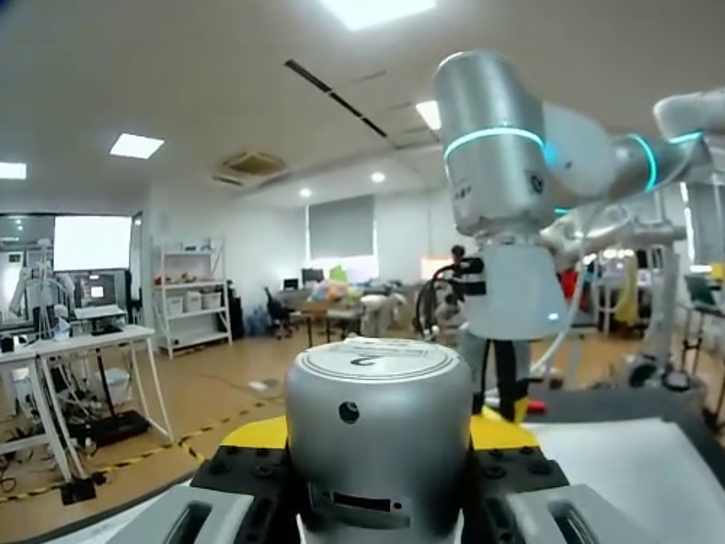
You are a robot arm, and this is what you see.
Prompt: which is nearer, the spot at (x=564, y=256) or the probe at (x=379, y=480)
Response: The probe at (x=379, y=480).

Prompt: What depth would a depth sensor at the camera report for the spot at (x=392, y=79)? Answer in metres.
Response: 2.27 meters.

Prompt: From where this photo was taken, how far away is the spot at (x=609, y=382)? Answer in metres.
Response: 1.64 meters.

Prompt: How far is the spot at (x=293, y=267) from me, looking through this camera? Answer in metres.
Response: 6.09 meters.

